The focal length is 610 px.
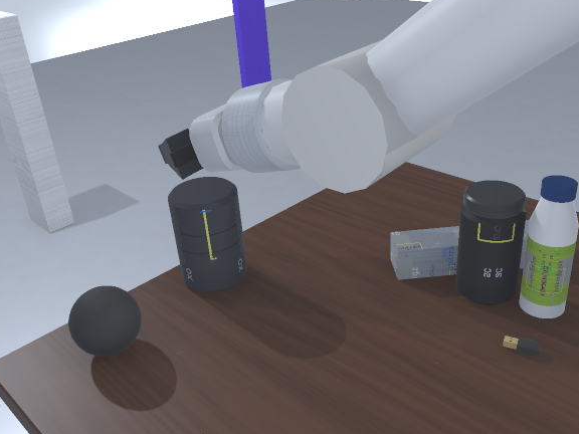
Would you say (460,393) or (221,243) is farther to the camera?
(221,243)

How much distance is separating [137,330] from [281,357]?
140mm

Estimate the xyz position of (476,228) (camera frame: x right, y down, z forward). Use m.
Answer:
(0.178, 0.011, 0.577)

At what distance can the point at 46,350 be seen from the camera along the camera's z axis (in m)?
0.61

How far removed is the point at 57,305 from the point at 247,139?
1581mm

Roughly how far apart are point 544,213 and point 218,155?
30.6 cm

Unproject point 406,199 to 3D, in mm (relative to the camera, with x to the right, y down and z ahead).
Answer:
(160, -24, 832)

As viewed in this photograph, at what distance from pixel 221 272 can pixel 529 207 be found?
411 mm

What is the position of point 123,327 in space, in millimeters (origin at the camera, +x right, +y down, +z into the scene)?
(-153, 101, 565)

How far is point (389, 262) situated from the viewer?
0.70 m

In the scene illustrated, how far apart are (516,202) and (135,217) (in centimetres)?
188.6

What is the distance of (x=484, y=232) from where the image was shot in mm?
574

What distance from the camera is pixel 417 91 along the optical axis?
0.32 metres

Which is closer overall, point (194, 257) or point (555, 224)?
point (555, 224)

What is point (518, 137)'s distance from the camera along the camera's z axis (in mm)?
2676

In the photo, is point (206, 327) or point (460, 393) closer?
point (460, 393)

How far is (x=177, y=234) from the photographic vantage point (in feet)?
2.13

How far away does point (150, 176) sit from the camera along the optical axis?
102.35 inches

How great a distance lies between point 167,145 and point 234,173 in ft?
6.95

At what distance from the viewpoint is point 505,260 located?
0.58 meters

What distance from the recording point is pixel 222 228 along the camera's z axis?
63.8 cm
